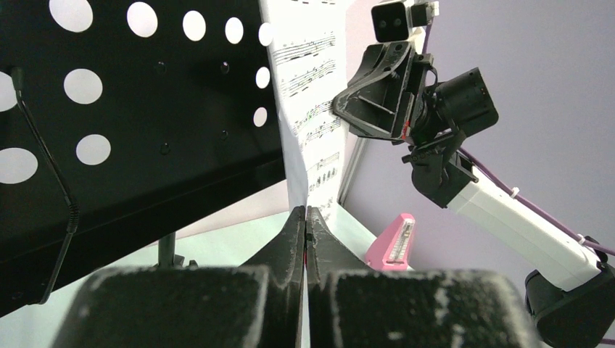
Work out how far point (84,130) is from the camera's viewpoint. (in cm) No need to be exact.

20 centimetres

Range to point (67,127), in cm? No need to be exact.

19 centimetres

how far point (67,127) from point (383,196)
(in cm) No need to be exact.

99 centimetres

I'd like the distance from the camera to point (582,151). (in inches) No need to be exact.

25 inches

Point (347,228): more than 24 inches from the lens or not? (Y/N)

Y

